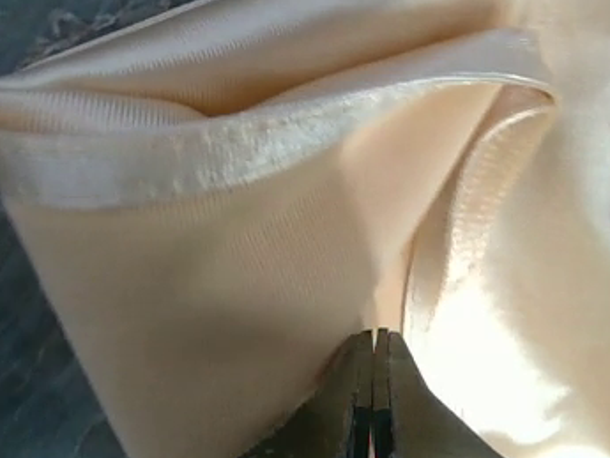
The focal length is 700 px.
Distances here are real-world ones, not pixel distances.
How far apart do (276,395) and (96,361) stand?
3.3cm

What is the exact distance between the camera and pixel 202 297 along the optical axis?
112 millimetres

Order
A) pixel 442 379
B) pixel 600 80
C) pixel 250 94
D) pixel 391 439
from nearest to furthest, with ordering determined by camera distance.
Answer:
pixel 391 439 → pixel 250 94 → pixel 600 80 → pixel 442 379

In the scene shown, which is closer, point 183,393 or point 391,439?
point 391,439

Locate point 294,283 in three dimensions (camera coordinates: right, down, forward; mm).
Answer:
(-2, 9, 117)

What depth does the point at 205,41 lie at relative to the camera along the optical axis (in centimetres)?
10.1

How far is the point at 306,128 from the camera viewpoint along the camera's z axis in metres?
0.106

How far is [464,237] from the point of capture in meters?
0.147

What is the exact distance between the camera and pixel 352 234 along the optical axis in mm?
120

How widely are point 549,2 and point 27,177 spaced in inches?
3.57

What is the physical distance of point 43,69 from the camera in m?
0.090

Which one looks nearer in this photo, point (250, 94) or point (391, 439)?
point (391, 439)

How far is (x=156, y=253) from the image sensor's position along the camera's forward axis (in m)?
0.105

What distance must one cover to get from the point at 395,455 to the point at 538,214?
0.083m

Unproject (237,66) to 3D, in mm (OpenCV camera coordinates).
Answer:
(-10, -24, 104)

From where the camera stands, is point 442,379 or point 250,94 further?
point 442,379

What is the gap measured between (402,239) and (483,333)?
1.98 inches

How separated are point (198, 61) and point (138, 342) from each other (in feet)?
0.145

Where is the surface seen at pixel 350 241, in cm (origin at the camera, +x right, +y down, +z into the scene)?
(0.8, 0.2, 12.1)

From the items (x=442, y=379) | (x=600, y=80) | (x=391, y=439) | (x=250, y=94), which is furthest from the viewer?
(x=442, y=379)

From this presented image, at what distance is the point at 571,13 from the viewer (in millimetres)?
122

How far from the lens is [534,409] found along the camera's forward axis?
0.184 m
